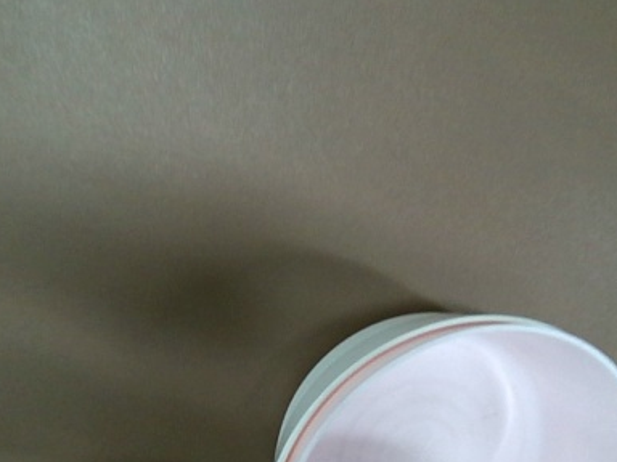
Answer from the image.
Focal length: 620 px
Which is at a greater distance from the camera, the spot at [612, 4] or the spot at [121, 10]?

the spot at [612, 4]

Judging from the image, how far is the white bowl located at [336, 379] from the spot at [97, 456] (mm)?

87 millimetres

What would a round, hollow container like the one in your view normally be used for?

A container like that is normally used for holding things, such as food or small items.

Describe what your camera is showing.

A round, pale container with a pinkish-white inside is partly visible at the bottom right, against a plain brownish-grey surface with a dark, blurry shadow.

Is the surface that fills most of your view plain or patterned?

It is a plain brownish-grey surface with no printed pattern, only soft shadows across it.

